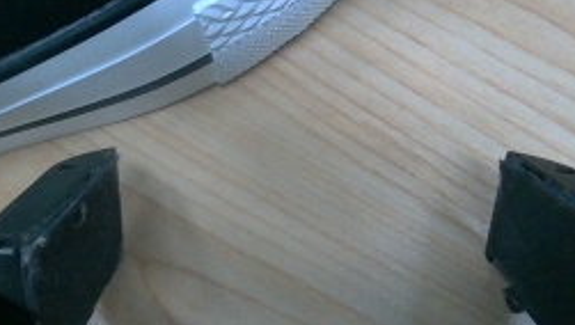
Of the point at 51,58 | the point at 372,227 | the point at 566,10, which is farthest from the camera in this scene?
the point at 566,10

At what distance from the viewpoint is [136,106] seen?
0.368ft

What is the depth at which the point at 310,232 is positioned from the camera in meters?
0.107

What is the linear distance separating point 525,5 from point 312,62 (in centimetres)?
6.3

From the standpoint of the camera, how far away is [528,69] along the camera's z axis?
130 millimetres

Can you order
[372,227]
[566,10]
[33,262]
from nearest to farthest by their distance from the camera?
[33,262] → [372,227] → [566,10]

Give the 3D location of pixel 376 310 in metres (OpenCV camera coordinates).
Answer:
(0.017, 0.029, 0.100)

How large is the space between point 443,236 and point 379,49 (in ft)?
0.169

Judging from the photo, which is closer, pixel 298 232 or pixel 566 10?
pixel 298 232

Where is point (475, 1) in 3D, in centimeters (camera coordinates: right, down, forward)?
(5.2, -4.5, 14.0)

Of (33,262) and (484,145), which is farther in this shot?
(484,145)

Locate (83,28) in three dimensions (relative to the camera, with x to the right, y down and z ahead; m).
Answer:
(-0.037, -0.024, 0.088)

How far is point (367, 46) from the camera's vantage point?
131 millimetres

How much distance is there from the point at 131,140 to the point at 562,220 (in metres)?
0.087

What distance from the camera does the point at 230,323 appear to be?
0.318 feet

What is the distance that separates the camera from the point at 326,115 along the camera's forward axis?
0.120m

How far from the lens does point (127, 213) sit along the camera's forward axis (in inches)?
4.18

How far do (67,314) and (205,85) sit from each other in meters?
0.065

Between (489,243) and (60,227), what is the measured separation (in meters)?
0.083

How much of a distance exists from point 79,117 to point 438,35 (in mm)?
93

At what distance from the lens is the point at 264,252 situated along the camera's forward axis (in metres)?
0.104

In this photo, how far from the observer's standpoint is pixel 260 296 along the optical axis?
0.100 m

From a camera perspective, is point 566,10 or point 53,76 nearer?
point 53,76
